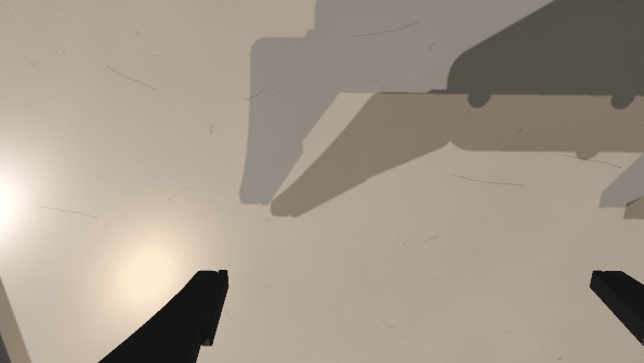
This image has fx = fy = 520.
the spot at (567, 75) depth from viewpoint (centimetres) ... 13.2
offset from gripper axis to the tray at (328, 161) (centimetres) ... left by 2.0 / up by 2.4
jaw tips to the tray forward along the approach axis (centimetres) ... 2.0
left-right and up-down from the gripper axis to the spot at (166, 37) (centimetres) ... left by 6.0 / up by 5.6
